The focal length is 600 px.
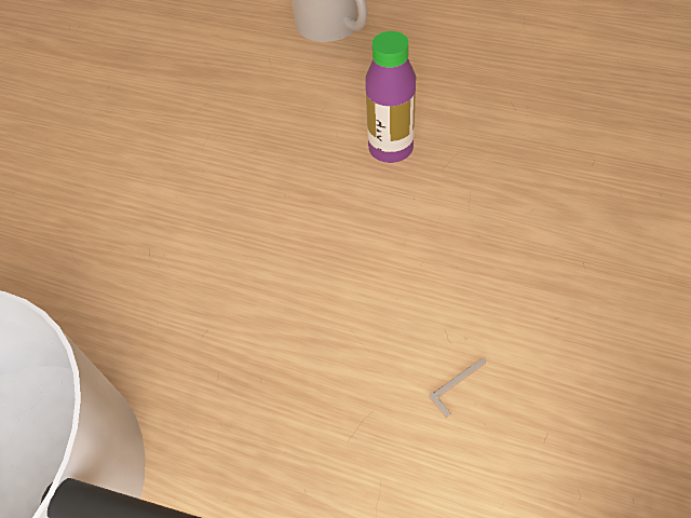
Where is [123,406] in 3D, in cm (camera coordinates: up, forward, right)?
(-10.4, 42.5, -15.7)

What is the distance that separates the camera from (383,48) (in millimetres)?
486

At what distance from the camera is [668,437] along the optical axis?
417 millimetres

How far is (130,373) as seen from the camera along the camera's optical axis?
0.471 metres

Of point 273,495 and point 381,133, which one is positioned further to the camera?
point 381,133

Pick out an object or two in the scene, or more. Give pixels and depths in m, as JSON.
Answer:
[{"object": "bottle", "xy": [390, 98], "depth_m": 0.511}, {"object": "hex key", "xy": [451, 384], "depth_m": 0.444}]

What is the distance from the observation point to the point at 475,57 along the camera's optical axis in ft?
2.144

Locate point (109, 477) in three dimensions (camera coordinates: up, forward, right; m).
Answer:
(-0.134, 0.369, -0.145)

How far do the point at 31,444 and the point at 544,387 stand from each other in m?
0.379

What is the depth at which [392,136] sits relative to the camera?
1.796 feet

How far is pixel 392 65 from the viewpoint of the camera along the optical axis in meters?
0.491

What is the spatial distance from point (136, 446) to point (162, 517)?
0.142 m

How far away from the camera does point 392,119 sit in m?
0.530

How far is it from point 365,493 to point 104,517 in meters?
0.178

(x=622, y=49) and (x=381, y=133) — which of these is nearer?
(x=381, y=133)

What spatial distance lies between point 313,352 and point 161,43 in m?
0.445

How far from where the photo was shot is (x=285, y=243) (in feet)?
1.744

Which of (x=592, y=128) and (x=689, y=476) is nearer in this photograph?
(x=689, y=476)
